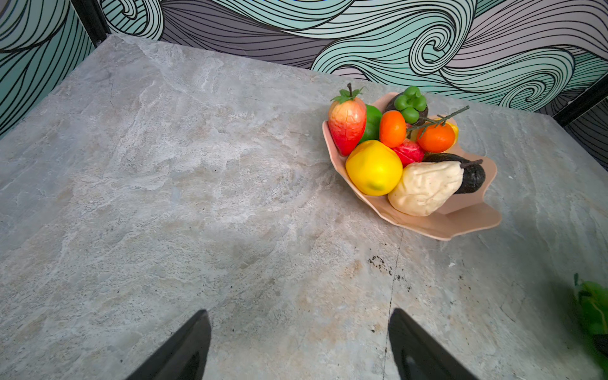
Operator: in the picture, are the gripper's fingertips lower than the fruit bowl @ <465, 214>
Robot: yes
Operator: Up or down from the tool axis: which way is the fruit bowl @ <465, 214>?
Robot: down
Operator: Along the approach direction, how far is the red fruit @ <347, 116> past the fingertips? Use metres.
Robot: 0.211m
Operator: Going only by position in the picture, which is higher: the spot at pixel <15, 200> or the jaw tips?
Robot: the spot at pixel <15, 200>
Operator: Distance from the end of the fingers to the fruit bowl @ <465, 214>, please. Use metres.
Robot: 0.287m
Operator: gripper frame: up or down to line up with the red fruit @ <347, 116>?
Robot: up
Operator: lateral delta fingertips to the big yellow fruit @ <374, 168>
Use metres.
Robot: right 0.092m
